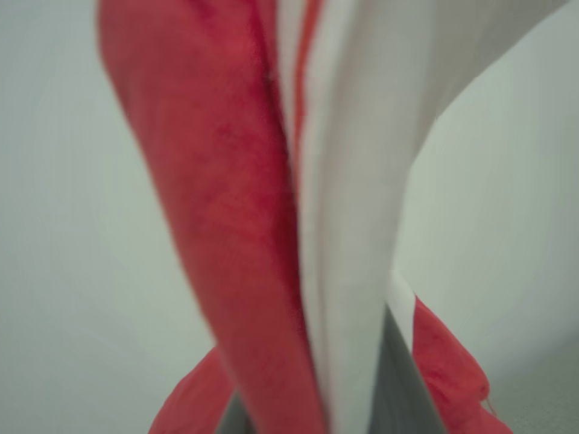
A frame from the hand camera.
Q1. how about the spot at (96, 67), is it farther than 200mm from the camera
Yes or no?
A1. Yes

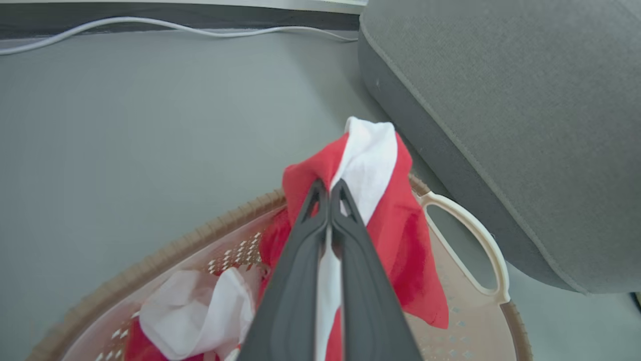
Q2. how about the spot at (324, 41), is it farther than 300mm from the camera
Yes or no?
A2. Yes

